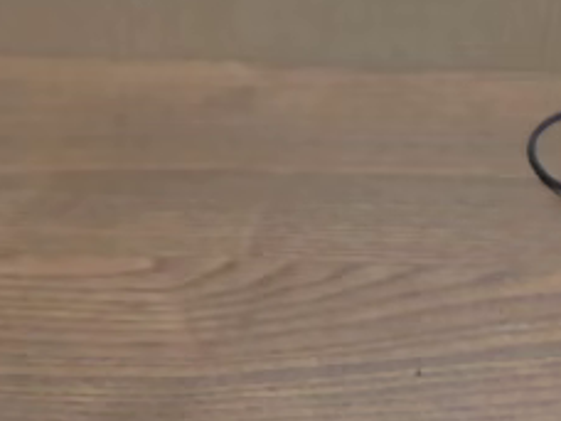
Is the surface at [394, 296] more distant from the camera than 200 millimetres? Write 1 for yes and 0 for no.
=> 1
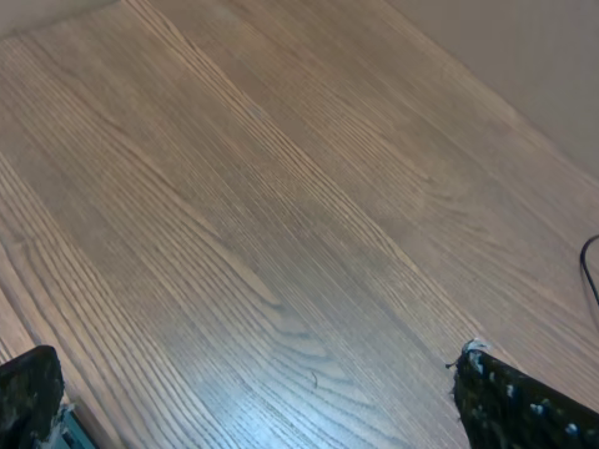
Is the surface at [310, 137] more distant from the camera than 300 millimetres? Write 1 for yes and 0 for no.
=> 1
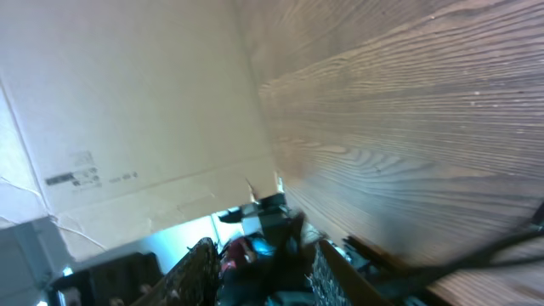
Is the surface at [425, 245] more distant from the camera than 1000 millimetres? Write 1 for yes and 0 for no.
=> 0
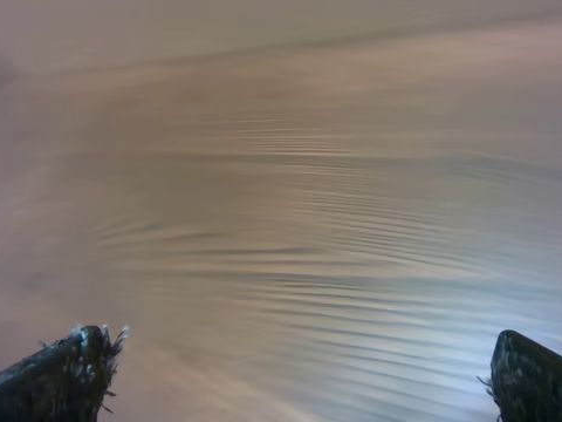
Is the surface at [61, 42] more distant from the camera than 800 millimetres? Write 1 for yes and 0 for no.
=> 0
